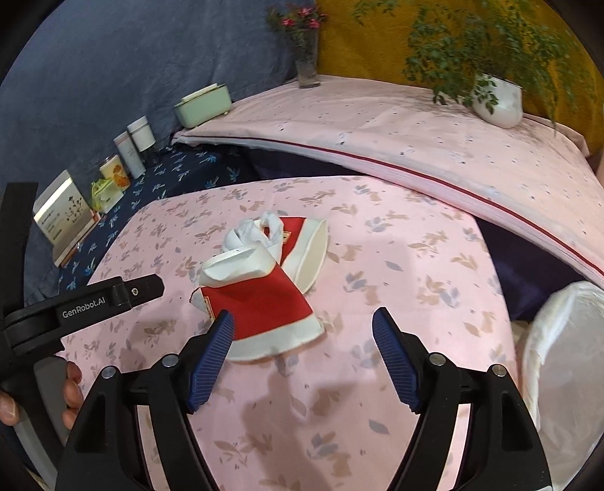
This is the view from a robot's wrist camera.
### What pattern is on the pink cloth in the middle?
Scattered leaf sprigs

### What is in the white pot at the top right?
A leafy green plant

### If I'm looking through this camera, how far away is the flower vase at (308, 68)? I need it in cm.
The camera is 75.8 centimetres from the flower vase at (308, 68).

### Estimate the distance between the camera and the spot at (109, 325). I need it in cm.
24.4 centimetres or so.

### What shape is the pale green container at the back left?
It is roughly rectangular with rounded corners.

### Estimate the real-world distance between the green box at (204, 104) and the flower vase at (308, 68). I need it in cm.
About 46.9 centimetres apart.

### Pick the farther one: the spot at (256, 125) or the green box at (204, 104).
I think the green box at (204, 104).

